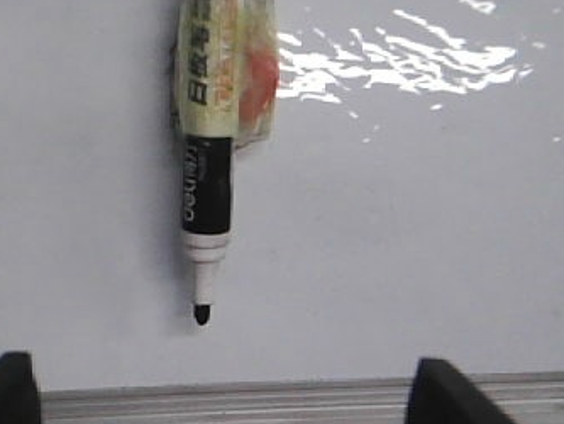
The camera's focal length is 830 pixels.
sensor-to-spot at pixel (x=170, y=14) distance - 23.6 cm.
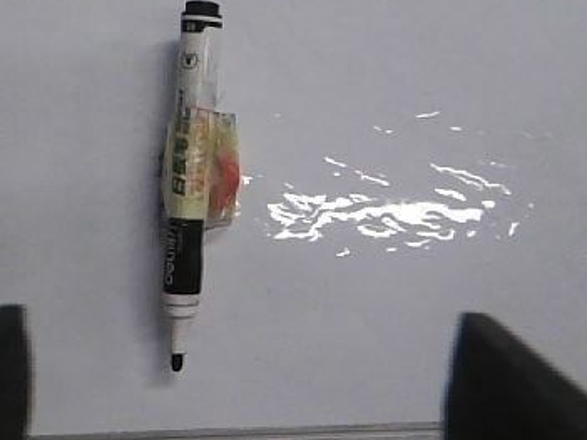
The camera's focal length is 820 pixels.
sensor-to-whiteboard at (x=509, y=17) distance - 33.3 cm.
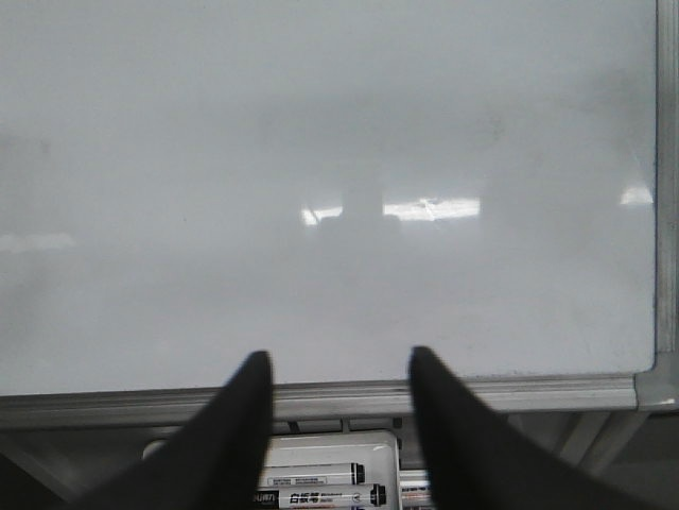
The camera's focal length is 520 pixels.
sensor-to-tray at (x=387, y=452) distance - 40.4 cm.
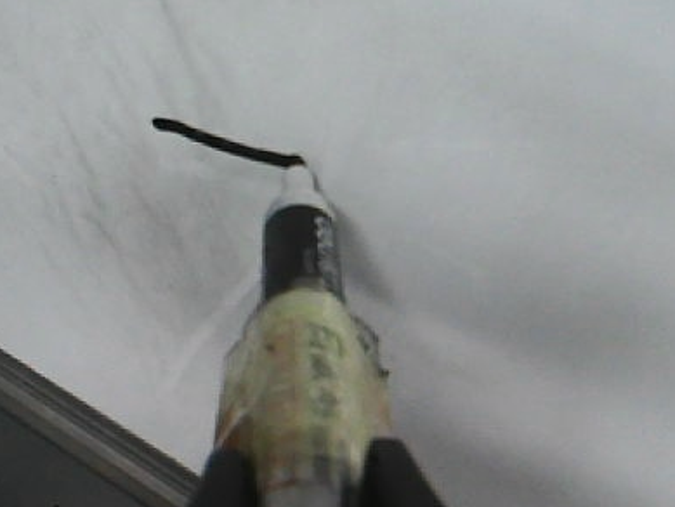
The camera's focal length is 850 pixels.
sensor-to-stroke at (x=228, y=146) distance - 19.5 cm.
